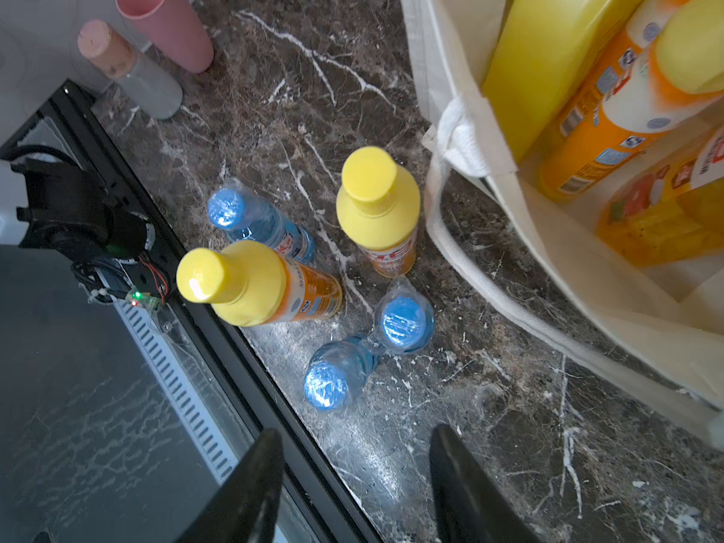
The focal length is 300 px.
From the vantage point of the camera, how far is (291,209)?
1.362 feet

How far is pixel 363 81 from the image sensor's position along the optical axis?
1.385ft

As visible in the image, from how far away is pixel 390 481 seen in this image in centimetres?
35.6

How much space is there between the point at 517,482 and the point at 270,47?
2.043 ft

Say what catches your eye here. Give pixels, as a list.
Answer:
- rope handle [476,279]

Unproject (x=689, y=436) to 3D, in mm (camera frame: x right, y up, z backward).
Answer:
(337, -159, -321)

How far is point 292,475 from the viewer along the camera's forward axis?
0.38 metres

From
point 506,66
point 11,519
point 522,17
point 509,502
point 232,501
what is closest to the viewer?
point 232,501

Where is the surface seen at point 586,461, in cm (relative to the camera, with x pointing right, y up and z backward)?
(24.0, -18.9, -33.1)

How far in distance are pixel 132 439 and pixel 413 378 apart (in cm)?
38.5

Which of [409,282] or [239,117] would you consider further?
[239,117]

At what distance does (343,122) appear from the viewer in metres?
0.42

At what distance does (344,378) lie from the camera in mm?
211

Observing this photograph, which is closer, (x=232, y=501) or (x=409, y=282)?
(x=232, y=501)

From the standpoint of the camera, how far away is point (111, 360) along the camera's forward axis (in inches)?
16.63

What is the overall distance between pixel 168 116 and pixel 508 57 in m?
0.47

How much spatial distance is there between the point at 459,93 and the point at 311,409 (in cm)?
35.3

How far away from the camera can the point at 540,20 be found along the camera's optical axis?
20.5 cm
